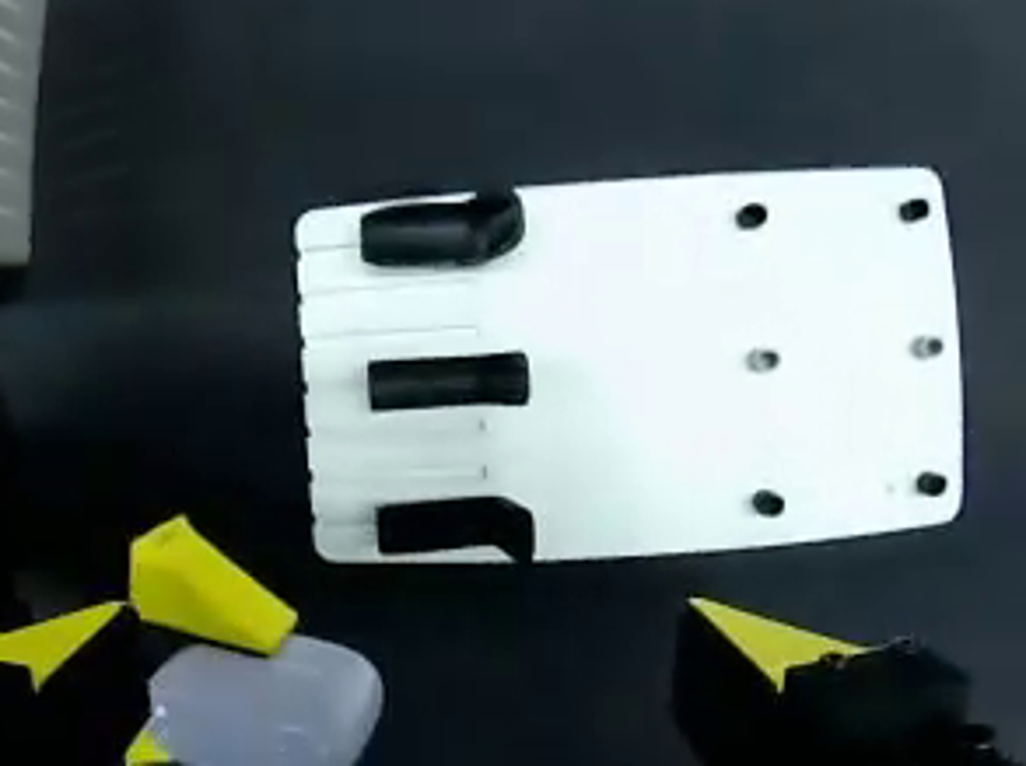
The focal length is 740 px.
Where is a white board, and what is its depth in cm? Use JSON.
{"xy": [723, 355], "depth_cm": 29.3}
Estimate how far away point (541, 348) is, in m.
0.307
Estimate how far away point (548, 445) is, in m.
0.306
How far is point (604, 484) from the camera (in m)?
0.301
